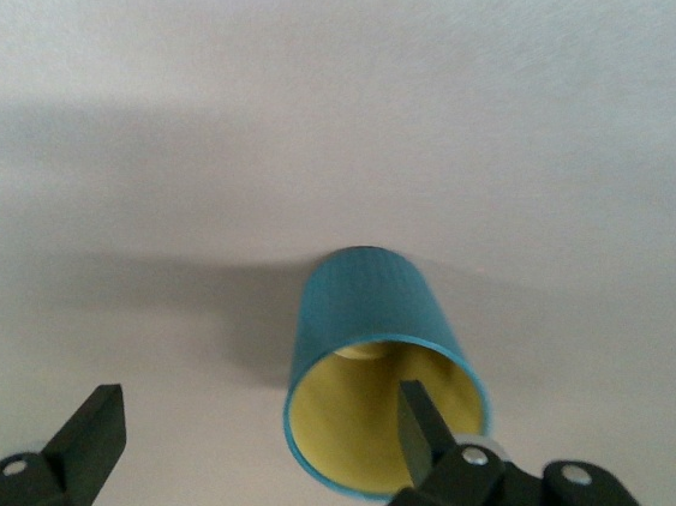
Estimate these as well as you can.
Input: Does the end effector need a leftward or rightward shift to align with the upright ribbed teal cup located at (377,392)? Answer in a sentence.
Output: The upright ribbed teal cup located at (377,392) is positioned to the gripper's right.
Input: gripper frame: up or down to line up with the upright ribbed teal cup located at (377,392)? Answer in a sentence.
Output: To aim directly at the upright ribbed teal cup located at (377,392), the end effector must shift, in its own frame, down.
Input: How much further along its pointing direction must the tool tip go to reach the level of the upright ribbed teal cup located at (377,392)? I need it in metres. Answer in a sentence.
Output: The forward offset of the upright ribbed teal cup located at (377,392) from the gripper's fingertips along the gripper's axis is 0.070 metres.
